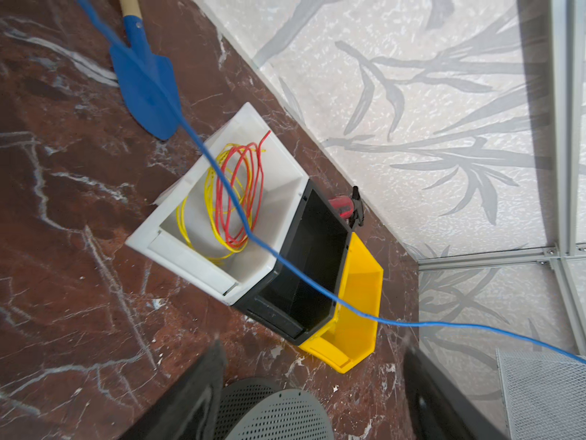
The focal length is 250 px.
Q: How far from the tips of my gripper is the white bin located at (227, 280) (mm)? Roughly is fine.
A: Roughly 194 mm
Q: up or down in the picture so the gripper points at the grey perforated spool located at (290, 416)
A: Down
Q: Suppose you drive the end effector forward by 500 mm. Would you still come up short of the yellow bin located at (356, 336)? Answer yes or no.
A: No
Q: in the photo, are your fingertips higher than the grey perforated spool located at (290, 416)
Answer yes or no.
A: Yes
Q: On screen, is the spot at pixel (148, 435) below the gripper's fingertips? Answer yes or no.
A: Yes
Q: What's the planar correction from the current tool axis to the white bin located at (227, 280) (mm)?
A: 89 mm left; 86 mm down
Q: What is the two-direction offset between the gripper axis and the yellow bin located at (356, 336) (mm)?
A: 79 mm right; 272 mm down
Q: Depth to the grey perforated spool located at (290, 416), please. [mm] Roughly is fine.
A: Roughly 269 mm
